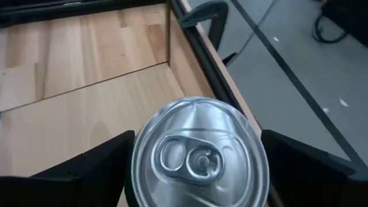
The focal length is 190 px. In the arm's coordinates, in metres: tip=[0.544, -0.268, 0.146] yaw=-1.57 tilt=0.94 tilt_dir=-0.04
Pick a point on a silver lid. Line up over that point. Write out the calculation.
Silver lid: at (198, 152)
Where the gripper would land: (201, 136)
Gap right in the image ≈ -0.005 m
Gap up in the image ≈ -0.017 m
Image right, in the arm's axes = (cos(yaw), sin(yaw)) = (cos(-1.57), sin(-1.57)) = (0.001, -1.000)
Image up, in the arm's axes = (-sin(yaw), cos(yaw)) = (1.000, 0.001)
Move = gap right × image right + gap up × image up = -0.005 × (0.001, -1.000) + (-0.017) × (1.000, 0.001) = (-0.017, 0.005) m
Target = tip + move = (0.544, -0.268) + (-0.017, 0.005) = (0.527, -0.263) m
Length of the move = √((-0.017)² + 0.005²) = 0.018 m
Lined up before the move (within 0.02 m)? 0.018 < 0.02, so yes
